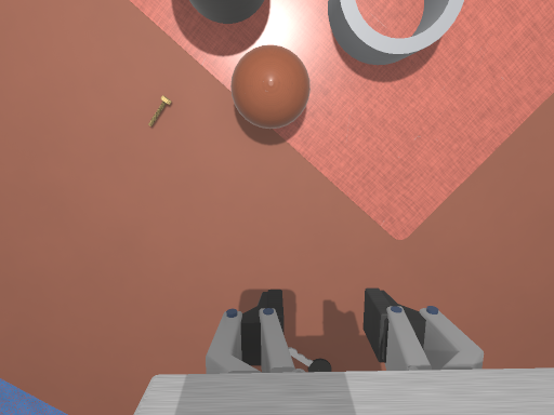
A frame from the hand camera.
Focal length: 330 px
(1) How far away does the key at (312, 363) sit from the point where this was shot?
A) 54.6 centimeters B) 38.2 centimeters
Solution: B) 38.2 centimeters
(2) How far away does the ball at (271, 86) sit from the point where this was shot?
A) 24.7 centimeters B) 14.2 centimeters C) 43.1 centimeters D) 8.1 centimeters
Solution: A) 24.7 centimeters
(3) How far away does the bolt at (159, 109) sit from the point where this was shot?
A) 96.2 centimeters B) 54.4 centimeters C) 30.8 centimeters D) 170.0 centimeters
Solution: C) 30.8 centimeters
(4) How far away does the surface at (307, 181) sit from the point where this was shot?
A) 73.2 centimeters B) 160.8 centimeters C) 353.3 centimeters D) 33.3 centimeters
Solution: D) 33.3 centimeters
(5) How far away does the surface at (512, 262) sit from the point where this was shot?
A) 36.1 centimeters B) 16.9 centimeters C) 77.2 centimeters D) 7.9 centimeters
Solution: A) 36.1 centimeters
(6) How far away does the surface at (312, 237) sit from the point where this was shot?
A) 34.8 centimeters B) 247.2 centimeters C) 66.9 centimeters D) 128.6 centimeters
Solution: A) 34.8 centimeters
